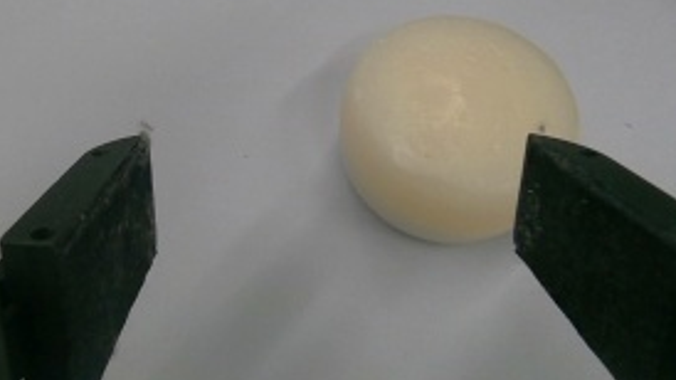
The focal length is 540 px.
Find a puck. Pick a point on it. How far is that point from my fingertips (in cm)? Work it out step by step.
Where the fingertips would meet: pixel (324, 174), depth: about 11.4 cm
Puck: pixel (457, 119), depth: about 14.4 cm
Ahead = object depth - fingertip depth = 14.4 - 11.4 = 3.0 cm
Right of the fingertips: about 3.8 cm
Down from the fingertips: about -1.3 cm
Total distance = sqrt(ahead^2 + right^2 + down^2) = sqrt(3.0^2 + 3.8^2 + (-1.3)^2) = 5.0 cm
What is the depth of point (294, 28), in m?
0.21
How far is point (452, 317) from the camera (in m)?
0.15
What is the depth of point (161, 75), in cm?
19.7
